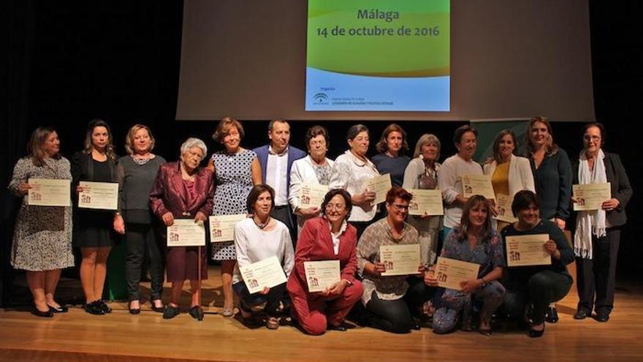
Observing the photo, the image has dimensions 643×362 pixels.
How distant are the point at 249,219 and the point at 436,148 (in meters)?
1.50

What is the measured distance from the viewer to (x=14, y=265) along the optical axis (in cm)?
431

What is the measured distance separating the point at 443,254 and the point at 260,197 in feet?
4.39

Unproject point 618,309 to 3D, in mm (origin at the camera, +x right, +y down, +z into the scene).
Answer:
(2495, 1080, 4961)

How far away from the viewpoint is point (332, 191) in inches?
159

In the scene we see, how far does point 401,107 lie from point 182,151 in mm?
2347

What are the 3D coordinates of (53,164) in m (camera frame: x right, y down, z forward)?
(-2.01, -0.13, 4.43)

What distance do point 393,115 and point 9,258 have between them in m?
3.66

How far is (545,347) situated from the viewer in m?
3.78

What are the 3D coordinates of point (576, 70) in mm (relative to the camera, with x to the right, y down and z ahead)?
(2435, -1052, 5633)

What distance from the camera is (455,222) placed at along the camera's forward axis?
4422 mm

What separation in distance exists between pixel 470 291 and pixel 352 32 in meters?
2.99

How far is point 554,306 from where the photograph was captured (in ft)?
16.0

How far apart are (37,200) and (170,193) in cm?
93

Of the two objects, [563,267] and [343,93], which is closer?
[563,267]

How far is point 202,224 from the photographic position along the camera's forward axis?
4.37 metres

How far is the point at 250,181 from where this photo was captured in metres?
4.47

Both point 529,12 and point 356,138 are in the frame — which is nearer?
point 356,138

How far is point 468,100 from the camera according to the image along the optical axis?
227 inches

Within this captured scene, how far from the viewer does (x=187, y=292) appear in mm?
5344

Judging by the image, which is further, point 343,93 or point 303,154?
point 343,93
